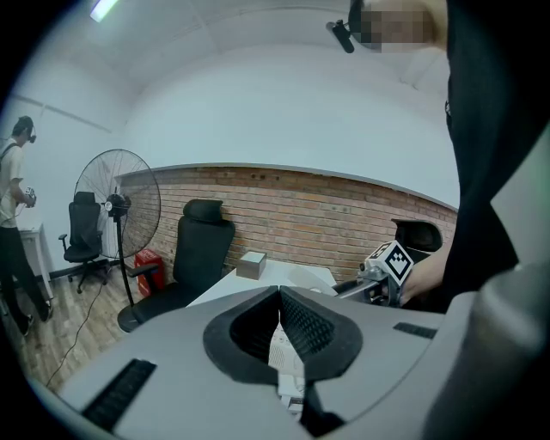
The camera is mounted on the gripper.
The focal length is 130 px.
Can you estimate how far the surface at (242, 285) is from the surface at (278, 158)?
79.9cm
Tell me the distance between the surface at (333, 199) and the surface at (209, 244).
99.1cm
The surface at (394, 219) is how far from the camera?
60.8cm
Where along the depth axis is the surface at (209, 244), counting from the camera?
89.2cm
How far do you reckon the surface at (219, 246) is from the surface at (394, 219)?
115.8cm
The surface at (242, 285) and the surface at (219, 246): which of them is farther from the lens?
the surface at (219, 246)
